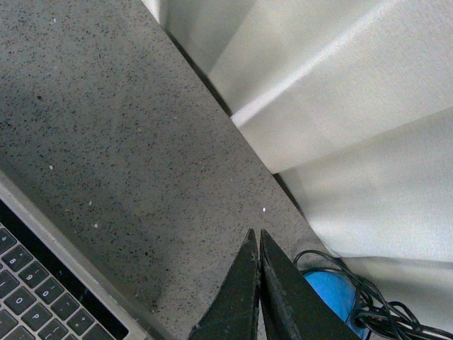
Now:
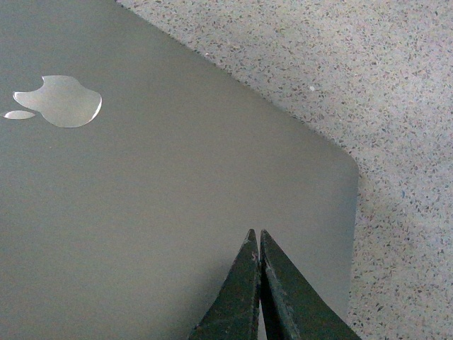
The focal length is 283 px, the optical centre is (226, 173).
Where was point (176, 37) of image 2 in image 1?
[45, 190]
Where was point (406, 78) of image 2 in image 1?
[223, 258]
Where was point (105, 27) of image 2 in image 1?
out of view
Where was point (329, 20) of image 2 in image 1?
[180, 201]
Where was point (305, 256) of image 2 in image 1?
out of view
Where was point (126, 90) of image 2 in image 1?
out of view
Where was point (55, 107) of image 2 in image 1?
out of view
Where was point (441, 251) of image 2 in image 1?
out of view
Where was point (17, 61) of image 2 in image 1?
out of view
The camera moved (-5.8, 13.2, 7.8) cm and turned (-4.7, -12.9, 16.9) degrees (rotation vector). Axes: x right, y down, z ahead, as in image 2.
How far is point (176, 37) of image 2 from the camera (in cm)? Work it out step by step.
In image 1: (45, 190)
Lens distortion: small
With the camera's turn undone = (45, 190) rotated by (4.7, 12.9, -16.9) degrees = (133, 204)
Shift in y = 204 - 37 = 167 px
Pixels from centre = 204 - 173 = 31 px
Depth = (focal length · move down - pixels from centre · move ahead) / shift = (283 · 13.2 - 31 · 7.8) / 167 = (3735.6 - 241.8) / 167 = 3493.8 / 167 = 20.9 cm
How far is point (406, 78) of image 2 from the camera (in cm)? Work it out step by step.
In image 1: (223, 258)
Lens distortion: small
With the camera's turn undone = (223, 258) rotated by (4.7, 12.9, -16.9) degrees = (308, 224)
Shift in y = 224 - 78 = 146 px
Pixels from centre = 224 - 173 = 51 px
Depth = (focal length · move down - pixels from centre · move ahead) / shift = (283 · 13.2 - 51 · 7.8) / 146 = (3735.6 - 397.8) / 146 = 3337.8 / 146 = 22.9 cm
